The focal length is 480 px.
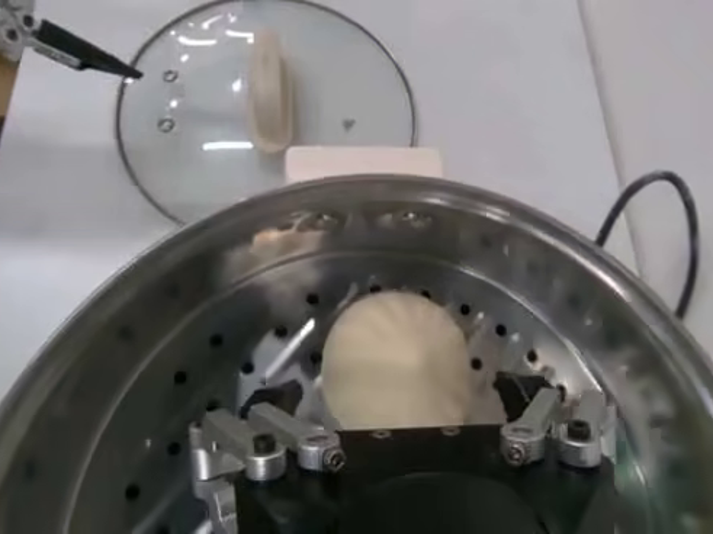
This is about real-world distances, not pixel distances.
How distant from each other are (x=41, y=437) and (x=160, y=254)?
0.261 ft

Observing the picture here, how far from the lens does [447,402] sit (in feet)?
0.680

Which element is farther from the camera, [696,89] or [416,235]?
[696,89]

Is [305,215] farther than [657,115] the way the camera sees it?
No

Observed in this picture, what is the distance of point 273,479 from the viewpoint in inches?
5.53

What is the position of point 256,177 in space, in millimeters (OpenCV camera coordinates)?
(-91, -81, 439)

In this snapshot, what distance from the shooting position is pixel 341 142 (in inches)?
17.82

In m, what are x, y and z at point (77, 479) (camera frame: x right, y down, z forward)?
(-0.124, 0.095, 0.214)

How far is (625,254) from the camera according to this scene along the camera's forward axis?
0.449 metres

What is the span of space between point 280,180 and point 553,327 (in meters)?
0.277

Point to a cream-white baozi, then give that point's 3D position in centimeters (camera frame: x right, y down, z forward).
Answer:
(395, 360), at (1.7, 4.0, 20.5)

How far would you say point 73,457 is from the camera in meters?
0.207

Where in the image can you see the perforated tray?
(183, 420)

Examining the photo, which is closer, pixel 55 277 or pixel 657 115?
pixel 55 277

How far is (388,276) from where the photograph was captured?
0.882ft

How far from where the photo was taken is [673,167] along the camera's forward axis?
0.489 m

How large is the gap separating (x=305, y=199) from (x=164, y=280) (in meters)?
0.067

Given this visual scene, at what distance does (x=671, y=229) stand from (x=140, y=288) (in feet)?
1.556

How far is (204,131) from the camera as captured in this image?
0.452m
